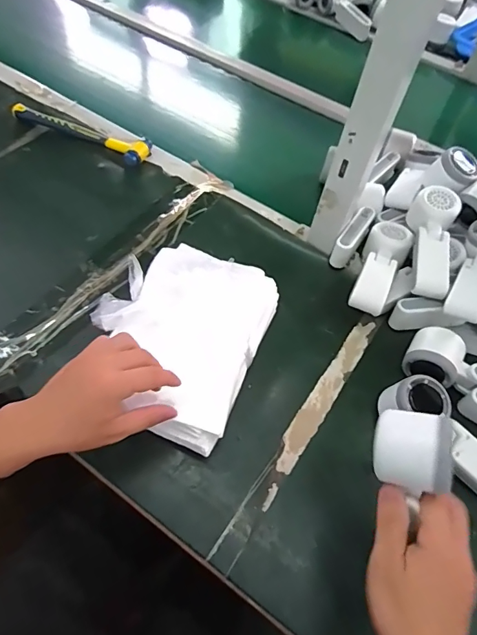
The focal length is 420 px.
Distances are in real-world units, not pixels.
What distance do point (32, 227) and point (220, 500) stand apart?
457mm

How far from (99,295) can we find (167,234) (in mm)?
135

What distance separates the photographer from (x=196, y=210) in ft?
2.063

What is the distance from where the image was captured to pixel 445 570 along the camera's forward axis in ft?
1.003

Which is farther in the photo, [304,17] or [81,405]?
[304,17]

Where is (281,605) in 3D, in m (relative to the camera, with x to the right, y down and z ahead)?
(0.039, 0.263, 0.381)

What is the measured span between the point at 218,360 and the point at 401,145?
1.668ft

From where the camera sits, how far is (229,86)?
2493 mm

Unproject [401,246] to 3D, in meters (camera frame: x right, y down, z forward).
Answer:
(0.217, -0.094, 0.573)

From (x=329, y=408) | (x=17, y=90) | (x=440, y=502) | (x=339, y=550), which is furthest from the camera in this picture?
(x=17, y=90)

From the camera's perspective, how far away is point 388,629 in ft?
0.968

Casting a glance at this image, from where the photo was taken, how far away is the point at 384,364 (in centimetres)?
53.0

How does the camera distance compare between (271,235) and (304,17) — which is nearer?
(271,235)

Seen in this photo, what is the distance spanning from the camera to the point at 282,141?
2.524 meters

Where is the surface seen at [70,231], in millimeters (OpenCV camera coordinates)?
(-239, -122, 603)

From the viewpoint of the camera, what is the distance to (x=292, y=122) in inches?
96.02

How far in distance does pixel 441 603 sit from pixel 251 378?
27.2cm

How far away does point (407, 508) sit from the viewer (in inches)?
12.86

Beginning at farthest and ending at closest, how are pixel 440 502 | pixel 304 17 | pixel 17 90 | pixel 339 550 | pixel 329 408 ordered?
1. pixel 304 17
2. pixel 17 90
3. pixel 329 408
4. pixel 339 550
5. pixel 440 502

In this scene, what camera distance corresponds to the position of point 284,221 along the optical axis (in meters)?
0.653

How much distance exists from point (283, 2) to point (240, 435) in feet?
3.659

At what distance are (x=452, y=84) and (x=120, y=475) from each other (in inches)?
43.30

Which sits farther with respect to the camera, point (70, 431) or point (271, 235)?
point (271, 235)
